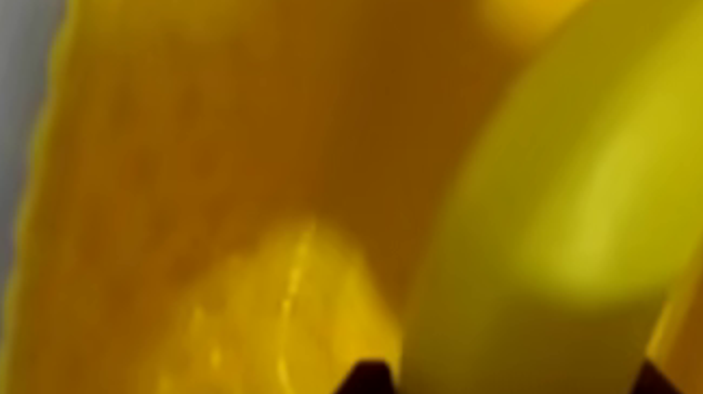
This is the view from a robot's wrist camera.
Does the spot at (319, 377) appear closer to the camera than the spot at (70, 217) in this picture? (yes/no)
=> No
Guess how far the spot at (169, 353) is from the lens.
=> 21.2 cm
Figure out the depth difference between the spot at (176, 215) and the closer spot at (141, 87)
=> 2.6 cm
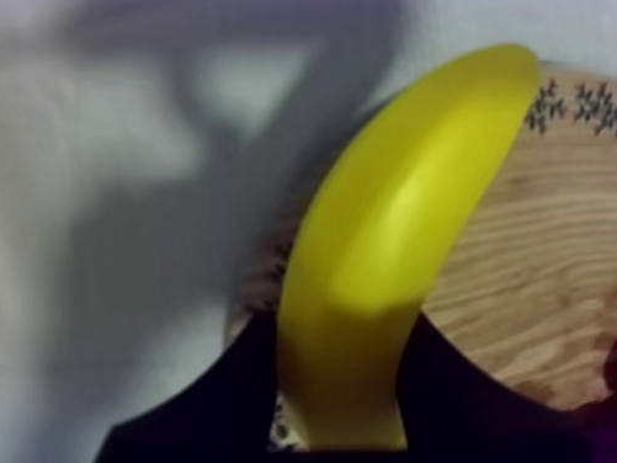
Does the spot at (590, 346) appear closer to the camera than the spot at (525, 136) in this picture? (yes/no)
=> No
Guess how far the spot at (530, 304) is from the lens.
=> 22.7 cm
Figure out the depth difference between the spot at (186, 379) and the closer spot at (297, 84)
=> 3.8 cm
